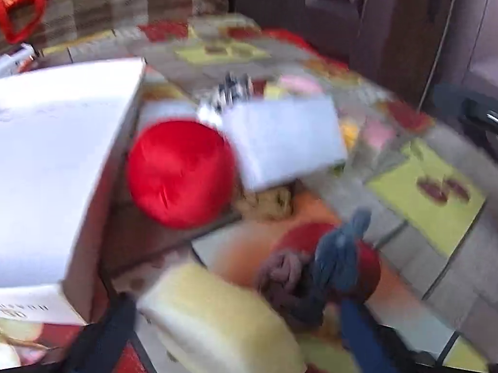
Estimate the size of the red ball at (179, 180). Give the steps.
Real span ≈ 6.3 cm
Opposite edges: (178, 229), (182, 119)
Span in the image = √((182 − 178)² + (229 − 119)²) = 110 px
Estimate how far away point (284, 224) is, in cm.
20.0
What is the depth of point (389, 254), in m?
0.19
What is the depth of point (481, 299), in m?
0.17
